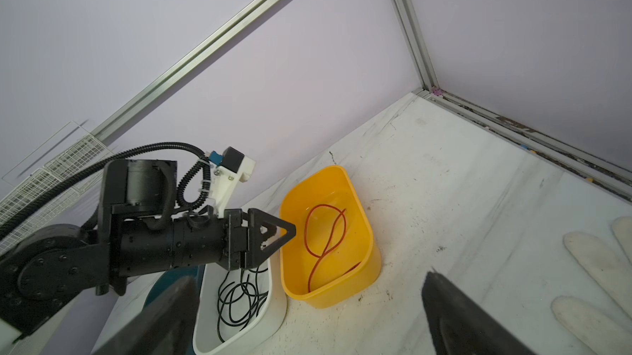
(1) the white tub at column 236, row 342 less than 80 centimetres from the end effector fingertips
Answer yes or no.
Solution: Yes
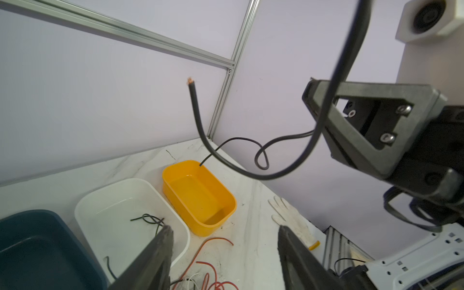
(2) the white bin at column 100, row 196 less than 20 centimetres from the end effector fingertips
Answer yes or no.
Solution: No
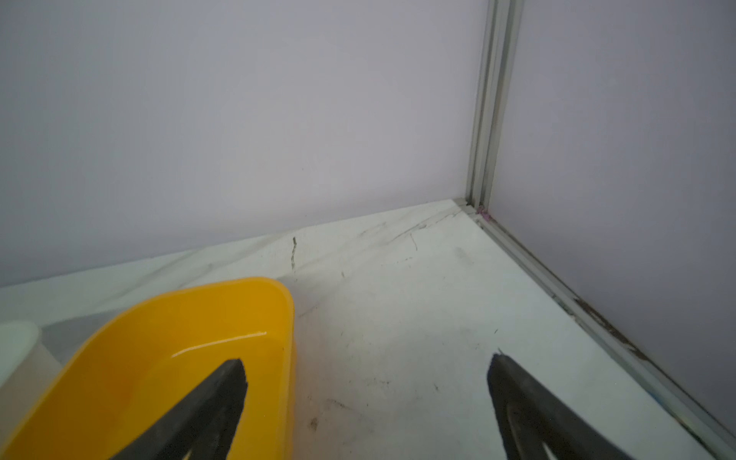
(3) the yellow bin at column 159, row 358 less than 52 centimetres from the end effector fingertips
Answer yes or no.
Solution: Yes
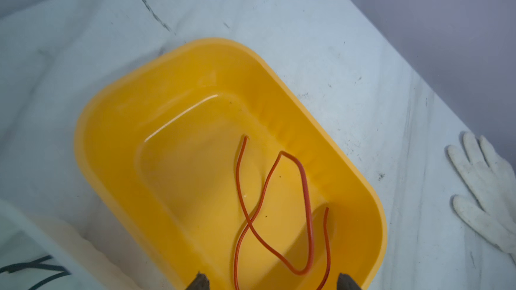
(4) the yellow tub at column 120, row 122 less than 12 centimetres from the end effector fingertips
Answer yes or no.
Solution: No
